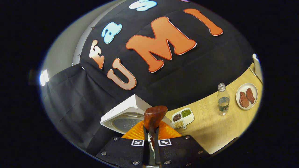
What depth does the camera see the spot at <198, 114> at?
37.8 cm
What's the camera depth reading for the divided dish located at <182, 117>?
44.1 cm
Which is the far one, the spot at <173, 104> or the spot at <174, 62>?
The spot at <173, 104>
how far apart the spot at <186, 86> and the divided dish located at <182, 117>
25.3 cm
